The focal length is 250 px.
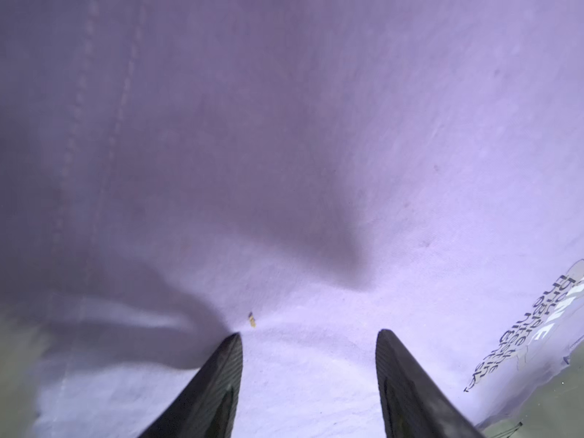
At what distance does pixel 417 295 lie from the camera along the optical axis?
0.116 meters

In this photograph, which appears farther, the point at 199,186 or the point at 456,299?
the point at 456,299

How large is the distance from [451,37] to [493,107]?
0.090 feet

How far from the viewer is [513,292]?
0.152 m

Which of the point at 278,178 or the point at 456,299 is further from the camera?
the point at 456,299

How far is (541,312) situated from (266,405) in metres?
0.233

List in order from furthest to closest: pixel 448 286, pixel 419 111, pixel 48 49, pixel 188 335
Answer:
pixel 448 286, pixel 188 335, pixel 419 111, pixel 48 49

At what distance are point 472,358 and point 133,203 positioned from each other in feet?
0.815

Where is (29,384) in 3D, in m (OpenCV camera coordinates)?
(-0.075, 0.045, 0.079)

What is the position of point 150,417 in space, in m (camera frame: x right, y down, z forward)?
(-0.054, 0.071, 0.102)

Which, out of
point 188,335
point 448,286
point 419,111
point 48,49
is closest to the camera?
point 48,49

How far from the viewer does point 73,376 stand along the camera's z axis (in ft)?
0.268

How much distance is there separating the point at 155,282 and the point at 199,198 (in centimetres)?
2.8

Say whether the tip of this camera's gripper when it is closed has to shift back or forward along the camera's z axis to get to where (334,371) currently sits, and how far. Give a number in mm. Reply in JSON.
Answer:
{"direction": "forward", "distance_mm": 35}

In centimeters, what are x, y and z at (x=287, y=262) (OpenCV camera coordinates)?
(-0.1, 1.4, 8.5)

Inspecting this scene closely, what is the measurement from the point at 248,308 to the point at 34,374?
6.1cm

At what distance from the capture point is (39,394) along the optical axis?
82 mm

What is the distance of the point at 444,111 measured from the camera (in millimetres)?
67

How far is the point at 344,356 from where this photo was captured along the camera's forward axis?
0.126 metres

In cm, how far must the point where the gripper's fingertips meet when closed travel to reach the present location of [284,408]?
6.0

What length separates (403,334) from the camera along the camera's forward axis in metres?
0.132

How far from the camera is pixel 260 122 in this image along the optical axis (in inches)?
2.32

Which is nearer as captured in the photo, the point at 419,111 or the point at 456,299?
the point at 419,111

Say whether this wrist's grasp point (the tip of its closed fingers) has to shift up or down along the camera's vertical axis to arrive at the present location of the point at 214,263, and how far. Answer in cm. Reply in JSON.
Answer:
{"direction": "up", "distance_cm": 3.5}

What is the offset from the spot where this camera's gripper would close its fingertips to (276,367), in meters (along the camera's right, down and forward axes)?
(-0.013, 0.014, 0.017)

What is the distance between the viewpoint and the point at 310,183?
0.072 metres
